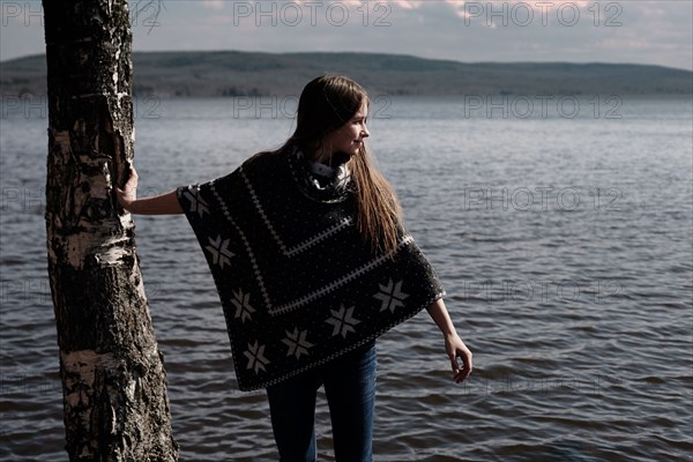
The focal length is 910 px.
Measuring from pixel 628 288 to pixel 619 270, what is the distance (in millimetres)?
1198

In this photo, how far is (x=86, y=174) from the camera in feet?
11.9

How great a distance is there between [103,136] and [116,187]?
0.21m

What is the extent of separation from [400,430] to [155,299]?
4.79 metres

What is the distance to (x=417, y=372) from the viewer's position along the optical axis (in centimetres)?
795

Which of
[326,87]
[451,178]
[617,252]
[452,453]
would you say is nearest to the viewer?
[326,87]

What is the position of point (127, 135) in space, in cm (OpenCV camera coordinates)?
(-89, -39, 372)

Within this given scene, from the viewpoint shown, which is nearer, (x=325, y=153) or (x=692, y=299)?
(x=325, y=153)

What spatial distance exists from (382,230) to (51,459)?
12.6 ft

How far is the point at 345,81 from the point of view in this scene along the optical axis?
330cm

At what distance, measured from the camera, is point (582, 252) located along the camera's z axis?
1370 cm

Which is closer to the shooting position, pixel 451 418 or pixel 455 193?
pixel 451 418

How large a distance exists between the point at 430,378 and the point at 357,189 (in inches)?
185

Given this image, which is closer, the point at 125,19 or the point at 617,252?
the point at 125,19

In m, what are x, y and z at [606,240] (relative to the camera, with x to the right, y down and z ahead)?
(4.19, 0.16, 14.71)

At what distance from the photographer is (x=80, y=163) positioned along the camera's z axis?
3.62 meters

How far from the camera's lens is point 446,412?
7.06 metres

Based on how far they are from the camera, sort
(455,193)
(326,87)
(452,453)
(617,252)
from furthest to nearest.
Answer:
(455,193) > (617,252) > (452,453) > (326,87)

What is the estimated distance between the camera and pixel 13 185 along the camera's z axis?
22.6m

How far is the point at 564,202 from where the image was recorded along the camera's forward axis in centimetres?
1975

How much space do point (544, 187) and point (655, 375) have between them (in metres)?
15.6

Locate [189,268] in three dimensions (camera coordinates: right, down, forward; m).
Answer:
(-2.14, 0.51, 12.52)

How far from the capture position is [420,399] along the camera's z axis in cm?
736
